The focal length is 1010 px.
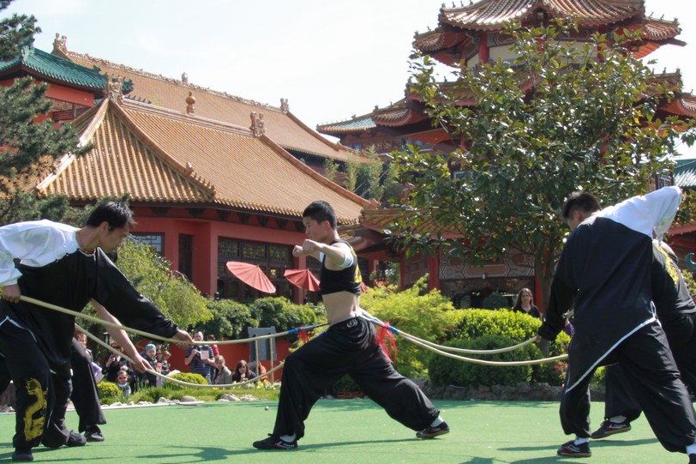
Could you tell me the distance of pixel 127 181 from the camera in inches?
1000

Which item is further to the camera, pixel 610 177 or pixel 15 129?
pixel 15 129

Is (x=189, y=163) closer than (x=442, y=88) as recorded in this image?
No

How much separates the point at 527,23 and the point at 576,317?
18.4m

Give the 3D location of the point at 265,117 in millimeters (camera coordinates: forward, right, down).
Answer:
(47379, -3856, -5316)

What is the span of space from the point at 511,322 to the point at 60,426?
7594mm

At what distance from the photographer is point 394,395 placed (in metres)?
7.01

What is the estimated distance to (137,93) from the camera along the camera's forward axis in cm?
4351

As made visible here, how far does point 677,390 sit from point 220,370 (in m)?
13.6

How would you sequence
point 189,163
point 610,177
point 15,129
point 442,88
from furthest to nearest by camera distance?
point 189,163, point 442,88, point 15,129, point 610,177

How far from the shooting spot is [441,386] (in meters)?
12.9

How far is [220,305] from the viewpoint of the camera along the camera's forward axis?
24.1m

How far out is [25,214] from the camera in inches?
642

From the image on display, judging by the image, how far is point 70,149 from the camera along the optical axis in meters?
16.8

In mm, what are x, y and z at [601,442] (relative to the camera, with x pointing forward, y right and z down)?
(7210, 1820, 1509)

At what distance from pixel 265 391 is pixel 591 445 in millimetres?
8022

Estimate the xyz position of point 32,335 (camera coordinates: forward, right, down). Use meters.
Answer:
(6.42, -2.00, 0.66)

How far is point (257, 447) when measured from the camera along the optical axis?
22.0 ft

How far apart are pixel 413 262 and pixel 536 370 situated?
11.3 m

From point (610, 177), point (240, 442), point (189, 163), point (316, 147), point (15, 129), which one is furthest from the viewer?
point (316, 147)

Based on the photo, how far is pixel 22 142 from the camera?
1633 cm

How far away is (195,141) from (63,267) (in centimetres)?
2352

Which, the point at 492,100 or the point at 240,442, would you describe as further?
the point at 492,100
